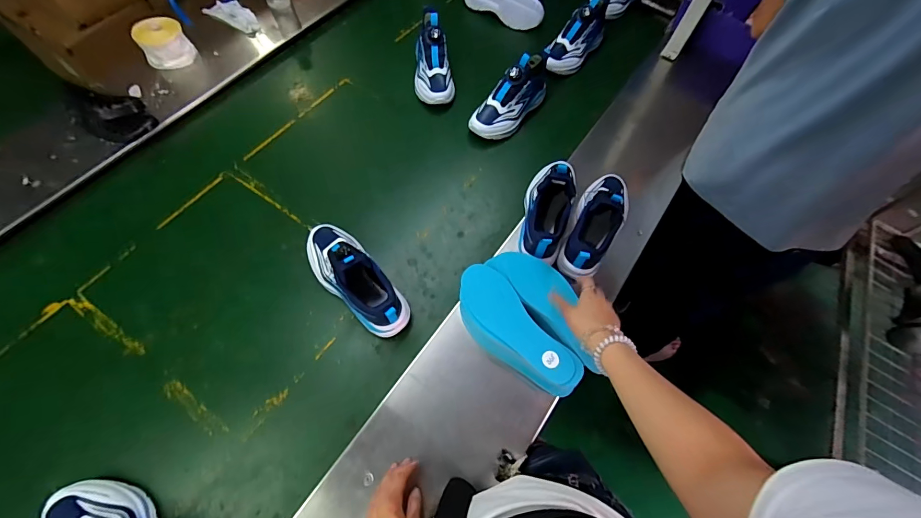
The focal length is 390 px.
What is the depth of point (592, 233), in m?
0.68
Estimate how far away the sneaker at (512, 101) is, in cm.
90.2
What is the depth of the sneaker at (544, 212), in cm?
74.2
